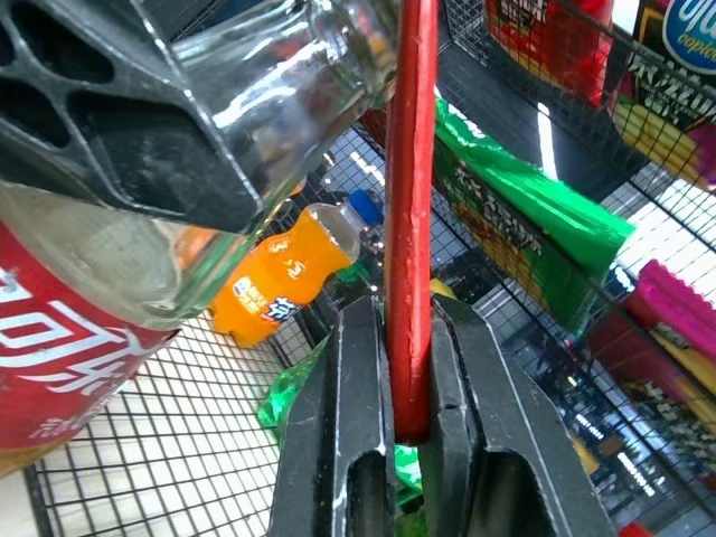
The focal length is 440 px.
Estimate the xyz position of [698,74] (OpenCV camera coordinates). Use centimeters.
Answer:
(19.4, -10.9, 24.5)

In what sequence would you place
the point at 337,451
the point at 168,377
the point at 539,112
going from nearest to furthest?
the point at 337,451 → the point at 168,377 → the point at 539,112

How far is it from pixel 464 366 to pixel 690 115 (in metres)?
0.29

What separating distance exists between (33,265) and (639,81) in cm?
33.7

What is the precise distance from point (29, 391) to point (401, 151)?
0.10 m

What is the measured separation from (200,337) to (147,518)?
0.15 metres

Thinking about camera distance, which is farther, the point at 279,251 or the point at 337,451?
the point at 279,251

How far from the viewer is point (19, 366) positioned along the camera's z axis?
0.10 metres

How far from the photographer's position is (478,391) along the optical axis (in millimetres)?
66

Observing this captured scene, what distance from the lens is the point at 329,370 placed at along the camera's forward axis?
0.07 metres

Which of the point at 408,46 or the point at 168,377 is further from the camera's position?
the point at 168,377

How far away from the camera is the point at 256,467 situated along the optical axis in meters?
0.28

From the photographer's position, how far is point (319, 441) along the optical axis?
2.46 inches

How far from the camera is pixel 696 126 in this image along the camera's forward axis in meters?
0.27

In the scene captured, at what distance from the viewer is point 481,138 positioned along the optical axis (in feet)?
0.74

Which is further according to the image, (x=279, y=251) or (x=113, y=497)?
(x=279, y=251)

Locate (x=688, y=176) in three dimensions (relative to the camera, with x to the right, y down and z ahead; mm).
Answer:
(239, -65, 310)

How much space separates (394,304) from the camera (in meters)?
0.07

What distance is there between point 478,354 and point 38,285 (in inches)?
3.42

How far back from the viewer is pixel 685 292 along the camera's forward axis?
156 millimetres

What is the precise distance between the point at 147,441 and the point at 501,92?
43.8 cm

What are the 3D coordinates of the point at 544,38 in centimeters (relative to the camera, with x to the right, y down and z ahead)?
(14.6, -17.6, 33.4)

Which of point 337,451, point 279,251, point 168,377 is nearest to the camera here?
point 337,451
